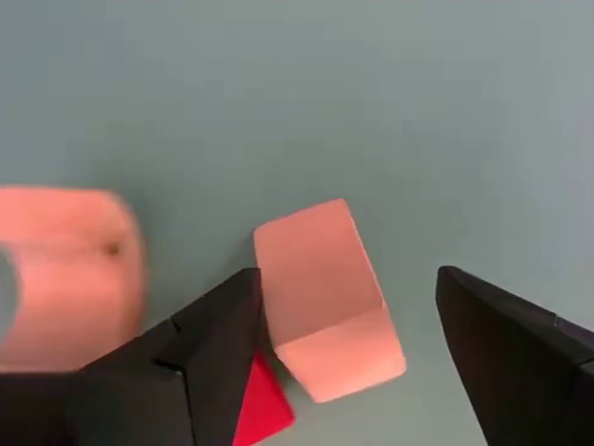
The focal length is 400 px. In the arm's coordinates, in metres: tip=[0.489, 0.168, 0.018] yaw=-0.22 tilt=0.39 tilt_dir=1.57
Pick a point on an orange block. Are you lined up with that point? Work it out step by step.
Orange block: at (338, 348)
Going straight down, the gripper lands at: (359, 288)
Offset right in the image ≈ -0.005 m
Offset up in the image ≈ -0.014 m
Image right, in the arm's axes = (cos(yaw), sin(yaw)) = (cos(-0.22), sin(-0.22)) = (0.976, -0.218)
Image up, in the arm's axes = (-sin(yaw), cos(yaw)) = (0.218, 0.976)
Move = offset right × image right + offset up × image up = -0.005 × (0.976, -0.218) + (-0.014) × (0.218, 0.976) = (-0.008, -0.013) m
Goal = tip + move = (0.489, 0.168) + (-0.008, -0.013) = (0.481, 0.155) m
Distance to move = √((-0.008)² + (-0.013)²) = 0.015 m
Lined up (within 0.02 m)? 0.015 < 0.02, so yes
